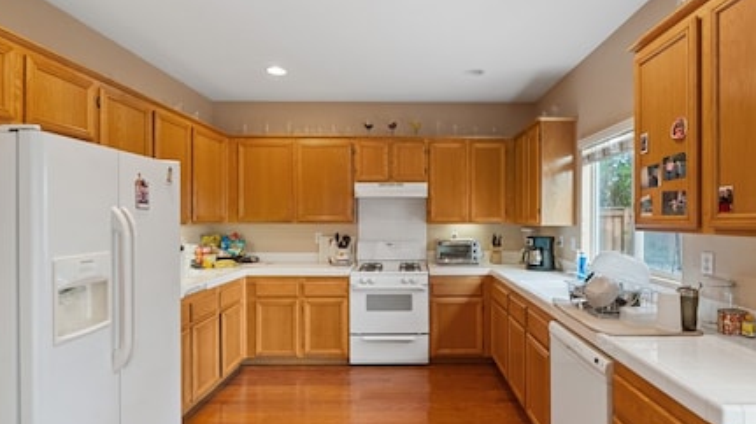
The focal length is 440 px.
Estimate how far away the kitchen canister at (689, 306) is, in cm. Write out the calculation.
Edges: (687, 285), (691, 332)
True span ≈ 19.2 cm
Span in the image = √((691 - 687)² + (332 - 285)²) = 47 px
Distance = focal length × true span / span in the image = 440 × 19.2 / 47 = 179.7 cm
